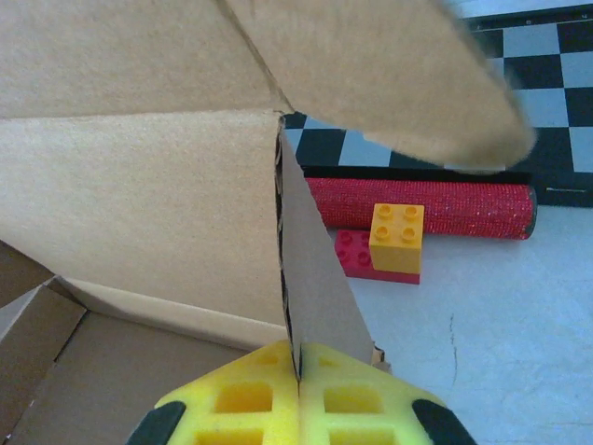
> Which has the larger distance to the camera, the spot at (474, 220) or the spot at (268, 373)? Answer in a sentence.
Between the spot at (474, 220) and the spot at (268, 373), the greater distance from the camera belongs to the spot at (474, 220).
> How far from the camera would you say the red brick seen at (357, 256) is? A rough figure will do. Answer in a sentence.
The camera sees the red brick seen at (357, 256) at a depth of 27 centimeters.
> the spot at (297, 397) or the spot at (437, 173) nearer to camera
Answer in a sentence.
Looking at the spot at (297, 397) and the spot at (437, 173), what sits nearer the lens is the spot at (297, 397).
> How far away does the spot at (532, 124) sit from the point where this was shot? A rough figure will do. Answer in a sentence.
The estimated depth of the spot at (532, 124) from the camera is 27 centimeters.
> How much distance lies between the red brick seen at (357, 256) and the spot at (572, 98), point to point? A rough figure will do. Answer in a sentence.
A string stretched from the red brick seen at (357, 256) to the spot at (572, 98) would measure 19 centimeters.
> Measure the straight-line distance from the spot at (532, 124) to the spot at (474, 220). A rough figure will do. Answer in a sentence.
The real-world distance between the spot at (532, 124) and the spot at (474, 220) is approximately 9 centimeters.
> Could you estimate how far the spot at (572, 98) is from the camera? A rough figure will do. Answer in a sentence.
The camera is separated from the spot at (572, 98) by 27 centimeters.
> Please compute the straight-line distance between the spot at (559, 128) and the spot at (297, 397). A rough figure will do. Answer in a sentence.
The spot at (297, 397) lies at a distance from the spot at (559, 128) of about 29 centimeters.
